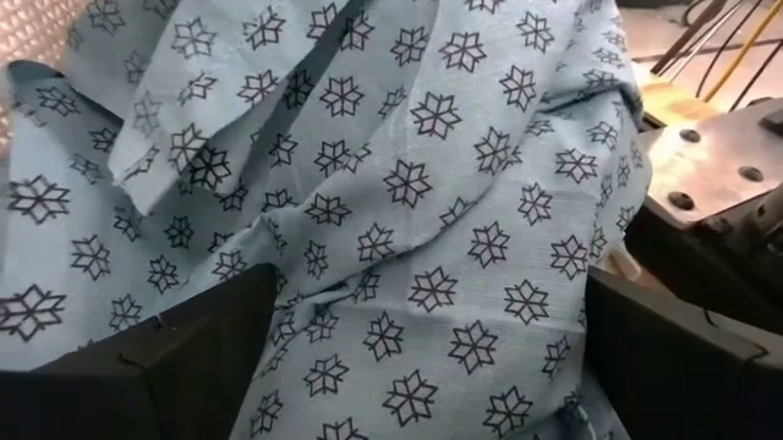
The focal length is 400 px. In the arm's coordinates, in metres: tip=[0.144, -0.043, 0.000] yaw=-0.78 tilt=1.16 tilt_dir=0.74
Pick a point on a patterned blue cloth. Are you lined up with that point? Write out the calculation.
Patterned blue cloth: at (404, 183)
Going straight down, the gripper lands at: (429, 289)
Offset right in the image ≈ -0.011 m
Offset up in the image ≈ 0.009 m
Image right, in the arm's axes = (cos(yaw), sin(yaw)) = (cos(-0.78), sin(-0.78)) = (0.711, -0.703)
Image up, in the arm's axes = (-sin(yaw), cos(yaw)) = (0.703, 0.711)
Move = offset right × image right + offset up × image up = -0.011 × (0.711, -0.703) + 0.009 × (0.703, 0.711) = (-0.001, 0.014) m
Goal = tip + move = (0.144, -0.043) + (-0.001, 0.014) = (0.143, -0.029) m
Length of the move = √((-0.001)² + 0.014²) = 0.014 m
Lined up (within 0.02 m)? 0.014 < 0.02, so yes
